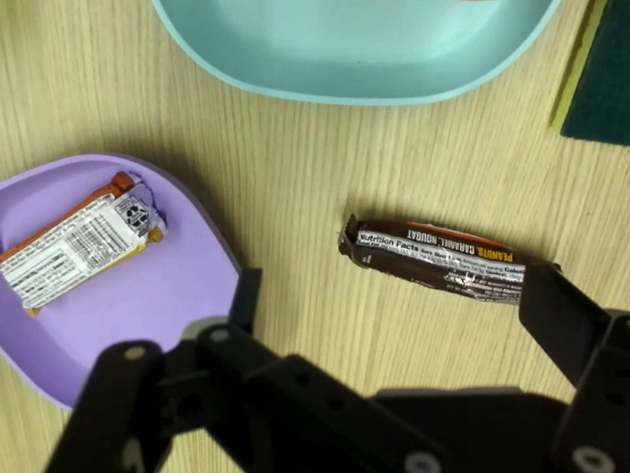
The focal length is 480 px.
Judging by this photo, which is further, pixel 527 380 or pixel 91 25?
pixel 527 380

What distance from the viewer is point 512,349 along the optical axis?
322mm

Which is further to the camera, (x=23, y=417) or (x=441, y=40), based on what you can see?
(x=23, y=417)

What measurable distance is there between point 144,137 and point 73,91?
0.149ft

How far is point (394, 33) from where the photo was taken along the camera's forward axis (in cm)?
23.9

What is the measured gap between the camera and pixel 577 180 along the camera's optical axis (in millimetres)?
267

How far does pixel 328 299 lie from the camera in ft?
1.042

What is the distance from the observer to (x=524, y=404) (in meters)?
0.090

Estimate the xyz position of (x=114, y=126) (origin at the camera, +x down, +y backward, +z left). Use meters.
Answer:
(-0.064, -0.276, 0.117)

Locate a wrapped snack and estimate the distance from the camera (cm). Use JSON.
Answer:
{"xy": [83, 244], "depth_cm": 27.8}

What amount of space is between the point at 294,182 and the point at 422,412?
206mm

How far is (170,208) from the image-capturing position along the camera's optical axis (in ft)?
0.962

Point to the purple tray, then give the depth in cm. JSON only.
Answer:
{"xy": [142, 309], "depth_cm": 33.4}

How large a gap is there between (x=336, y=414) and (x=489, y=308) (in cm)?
25.5

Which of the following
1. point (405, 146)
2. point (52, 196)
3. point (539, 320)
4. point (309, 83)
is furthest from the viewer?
point (52, 196)

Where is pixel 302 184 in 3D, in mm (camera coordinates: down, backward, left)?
(-31, -282, 7)

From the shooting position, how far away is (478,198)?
27.6 cm

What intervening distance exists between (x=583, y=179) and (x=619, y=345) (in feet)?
0.633

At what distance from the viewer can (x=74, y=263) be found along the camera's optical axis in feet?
0.933
